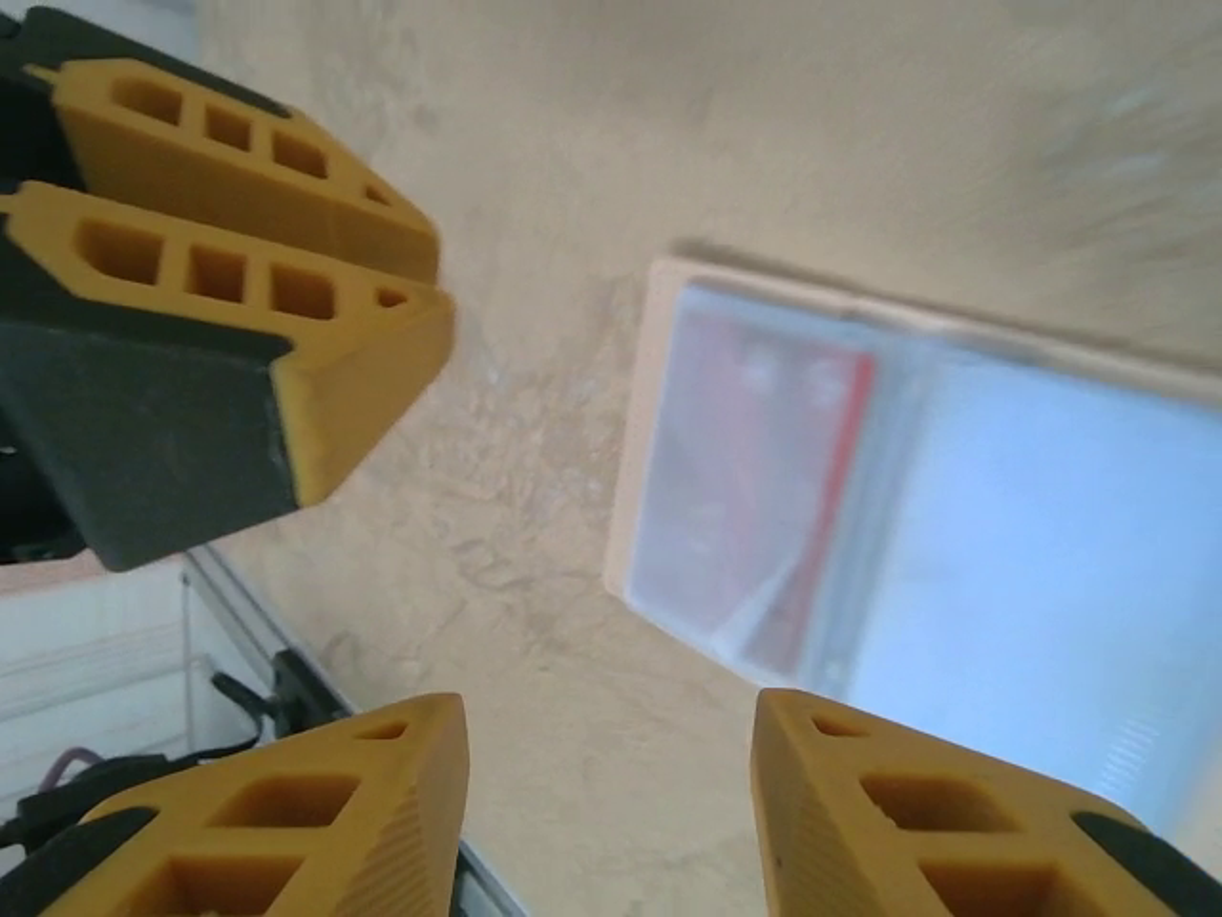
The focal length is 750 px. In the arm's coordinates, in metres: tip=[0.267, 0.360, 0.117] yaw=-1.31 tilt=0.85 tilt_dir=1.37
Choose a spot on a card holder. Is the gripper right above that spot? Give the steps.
Card holder: pixel (1032, 554)
Where the gripper would land: (942, 569)
Error right in the picture ≈ 0.017 m
Error up in the picture ≈ 0.006 m
Picture right, in the arm's axes = (cos(yaw), sin(yaw)) = (cos(-1.31), sin(-1.31)) = (0.258, -0.966)
Picture up, in the arm's axes = (-sin(yaw), cos(yaw)) = (0.966, 0.258)
Move = error right * picture right + error up * picture up = 0.017 * (0.258, -0.966) + 0.006 * (0.966, 0.258) = (0.010, -0.015) m
Target = tip + move = (0.267, 0.360) + (0.010, -0.015) = (0.277, 0.345) m
Length of the move = sqrt(0.010^2 + (-0.015)^2) = 0.018 m
Lined up (within 0.02 m)? 0.018 < 0.02, so yes
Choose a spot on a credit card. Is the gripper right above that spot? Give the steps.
Credit card: pixel (755, 478)
Where the gripper would land: (942, 569)
Error right in the picture ≈ -0.052 m
Error up in the picture ≈ 0.013 m
Picture right, in the arm's axes = (cos(yaw), sin(yaw)) = (cos(-1.31), sin(-1.31)) = (0.258, -0.966)
Picture up, in the arm's axes = (-sin(yaw), cos(yaw)) = (0.966, 0.258)
Move = error right * picture right + error up * picture up = -0.052 * (0.258, -0.966) + 0.013 * (0.966, 0.258) = (-0.001, 0.054) m
Target = tip + move = (0.267, 0.360) + (-0.001, 0.054) = (0.266, 0.414) m
Length of the move = sqrt((-0.001)^2 + 0.054^2) = 0.054 m
Lined up (within 0.02 m)? 0.054 >= 0.02, so no
